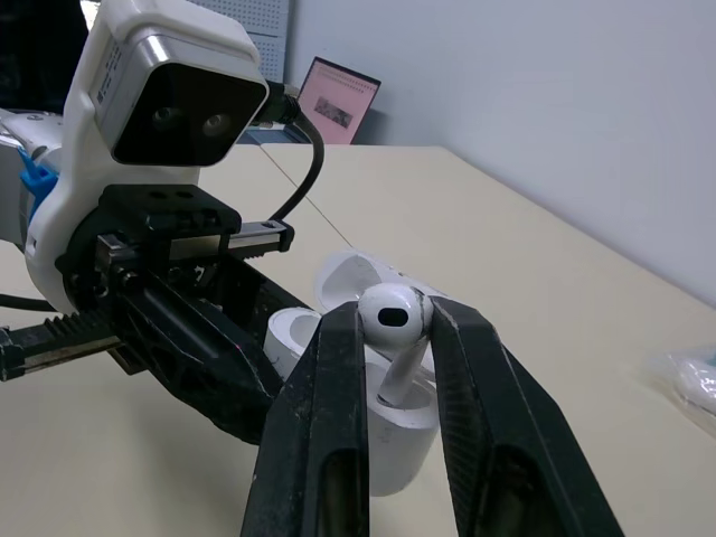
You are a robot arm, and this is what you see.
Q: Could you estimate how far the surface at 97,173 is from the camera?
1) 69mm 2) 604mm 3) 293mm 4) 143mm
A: 4
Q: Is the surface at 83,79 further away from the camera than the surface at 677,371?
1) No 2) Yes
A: 1
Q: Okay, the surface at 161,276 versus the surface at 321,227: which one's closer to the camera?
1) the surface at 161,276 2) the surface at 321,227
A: 1
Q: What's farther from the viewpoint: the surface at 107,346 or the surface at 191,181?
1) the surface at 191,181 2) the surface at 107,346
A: 1
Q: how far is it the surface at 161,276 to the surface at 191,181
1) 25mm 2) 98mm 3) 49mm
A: 3
